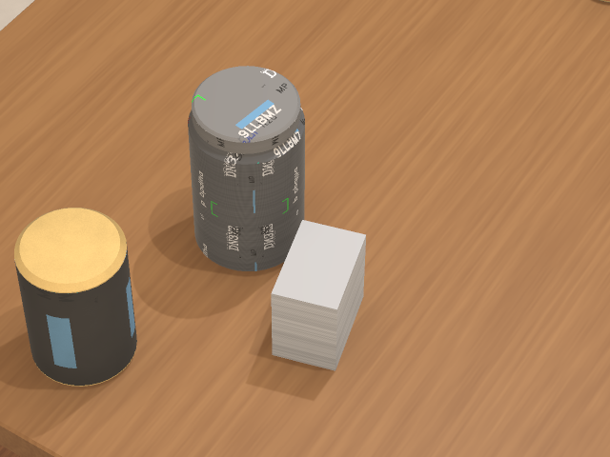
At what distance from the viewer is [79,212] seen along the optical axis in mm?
1183

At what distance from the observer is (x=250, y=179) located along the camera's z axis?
1213 mm

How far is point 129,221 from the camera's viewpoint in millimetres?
1326

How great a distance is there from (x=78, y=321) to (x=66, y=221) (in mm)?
68

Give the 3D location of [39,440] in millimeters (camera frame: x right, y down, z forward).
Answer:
(-179, 143, 1194)

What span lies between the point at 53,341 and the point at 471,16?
494 millimetres

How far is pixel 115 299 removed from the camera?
46.12 inches

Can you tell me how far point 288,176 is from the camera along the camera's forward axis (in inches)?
48.36

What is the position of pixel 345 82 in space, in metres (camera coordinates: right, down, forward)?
(0.033, -0.118, 1.426)

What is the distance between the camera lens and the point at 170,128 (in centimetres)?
139.1

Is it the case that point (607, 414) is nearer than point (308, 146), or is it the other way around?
point (607, 414)

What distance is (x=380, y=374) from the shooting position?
48.52 inches

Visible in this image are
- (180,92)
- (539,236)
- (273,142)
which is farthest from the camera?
(180,92)

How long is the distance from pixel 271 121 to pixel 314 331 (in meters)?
0.146

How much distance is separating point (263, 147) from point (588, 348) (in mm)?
272

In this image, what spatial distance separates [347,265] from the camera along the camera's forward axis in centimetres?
120.9

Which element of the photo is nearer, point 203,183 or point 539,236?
point 203,183
